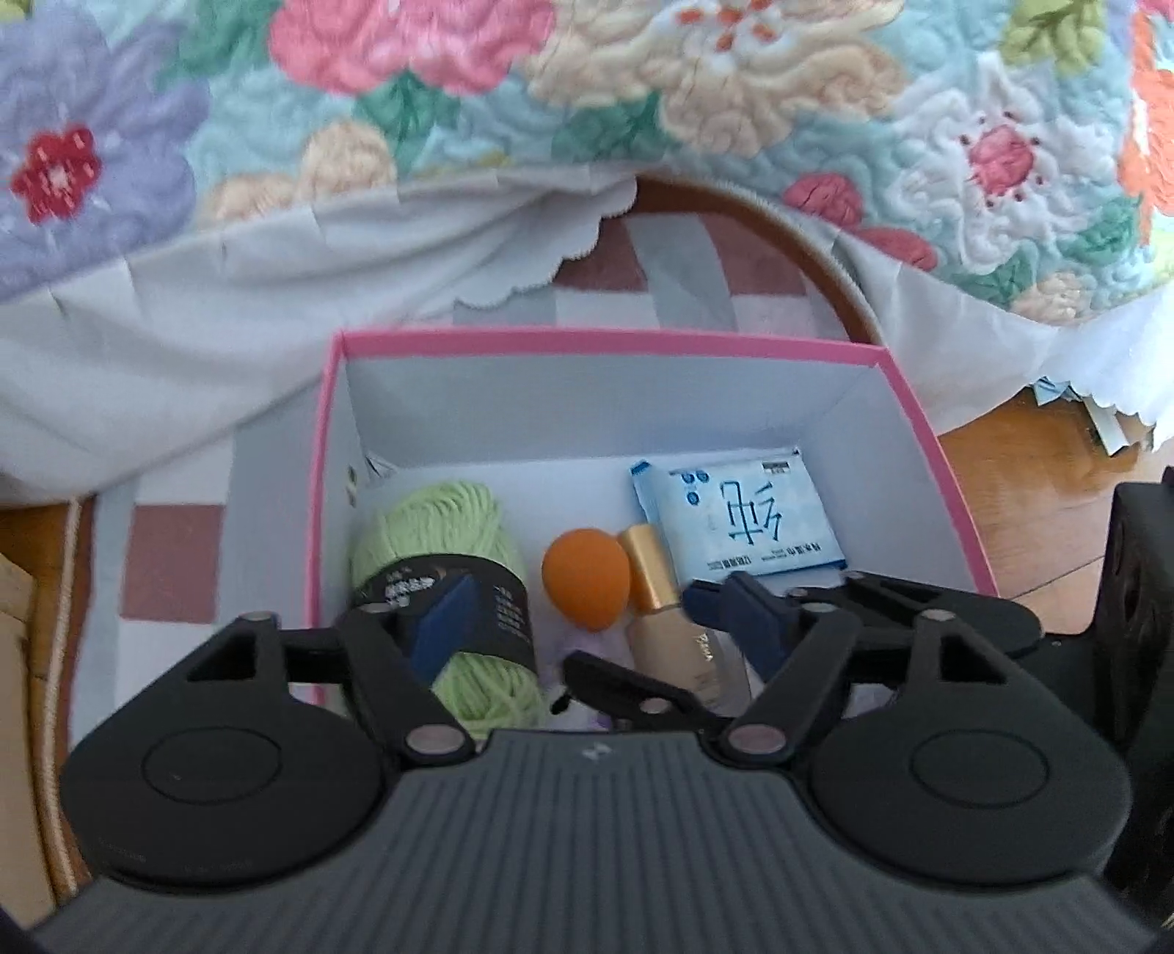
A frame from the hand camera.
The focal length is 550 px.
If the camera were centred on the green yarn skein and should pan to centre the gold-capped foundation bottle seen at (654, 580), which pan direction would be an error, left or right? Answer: left
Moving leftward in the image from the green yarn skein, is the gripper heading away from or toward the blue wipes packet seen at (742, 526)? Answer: away from
